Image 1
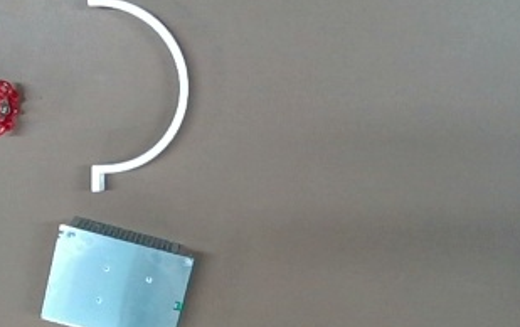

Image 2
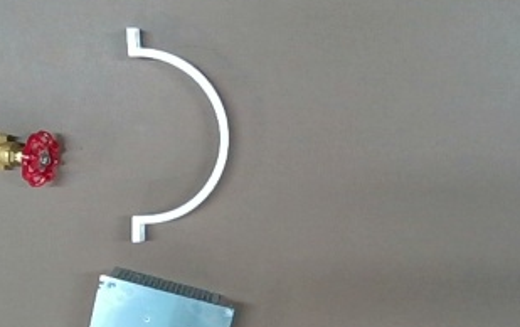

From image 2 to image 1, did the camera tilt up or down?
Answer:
Down.
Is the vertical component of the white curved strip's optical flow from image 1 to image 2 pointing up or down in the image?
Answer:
Down.
